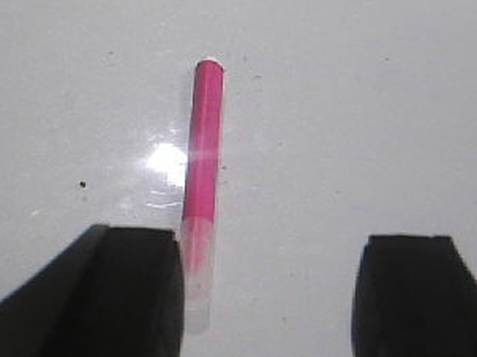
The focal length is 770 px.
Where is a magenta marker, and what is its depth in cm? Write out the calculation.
Pixel: (206, 112)
Endpoints: (192, 329), (207, 59)
Apparent span = √((207 − 192)² + (329 − 59)²) = 270 px
True span ≈ 13.9 cm
Distance = focal length × true span ÷ apparent span = 770 × 13.9 ÷ 270 = 39.6 cm
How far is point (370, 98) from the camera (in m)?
0.421
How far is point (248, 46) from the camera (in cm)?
43.5
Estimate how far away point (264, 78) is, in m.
0.424
